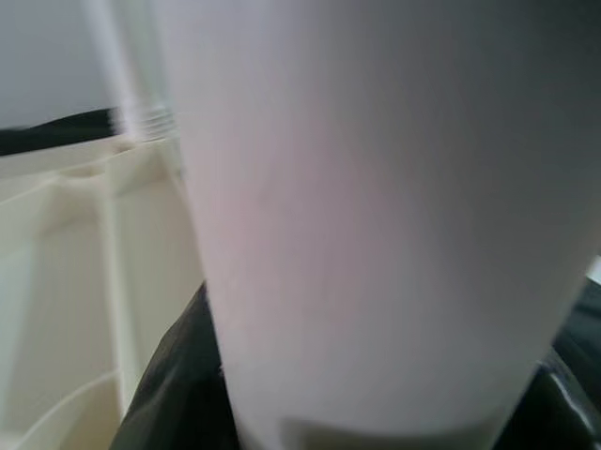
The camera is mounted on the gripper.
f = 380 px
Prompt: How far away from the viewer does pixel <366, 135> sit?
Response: about 0.044 meters

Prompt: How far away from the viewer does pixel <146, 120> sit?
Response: about 0.283 meters

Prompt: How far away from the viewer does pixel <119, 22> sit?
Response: about 0.263 meters

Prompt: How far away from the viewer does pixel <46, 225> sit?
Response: about 0.249 meters

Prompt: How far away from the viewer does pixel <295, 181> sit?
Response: about 0.048 meters

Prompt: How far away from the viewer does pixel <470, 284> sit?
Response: about 0.050 meters

